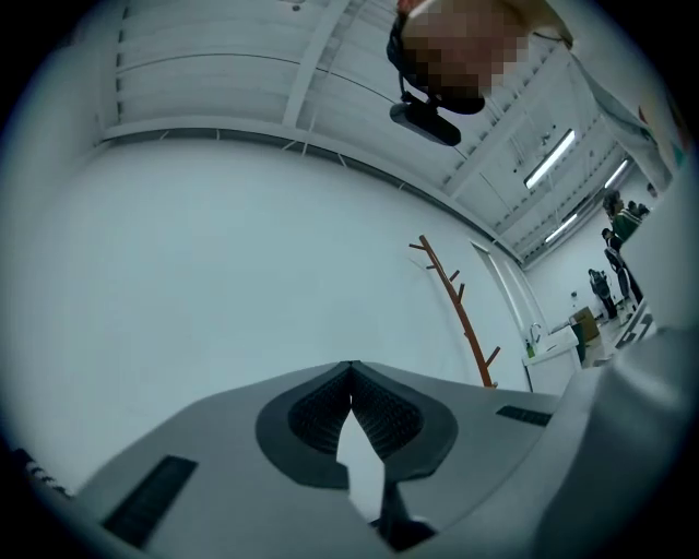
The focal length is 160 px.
- farther from camera (point <415, 204> vs the pale wall seen at <241, 263>): point <415, 204>
- true distance the pale wall seen at <241, 263> to point <305, 168> (inches): 38.5
- range to point <455, 274> (inches): 28.7
- lens-to-point <342, 224> distance (inches): 33.3
- point <220, 257> vs point <387, 288> nearer: point <220, 257>
- point <455, 274> / point <387, 288> distance (inches): 14.5
- estimated 3D distance, point <415, 204> to point <449, 319> (inches): 51.0
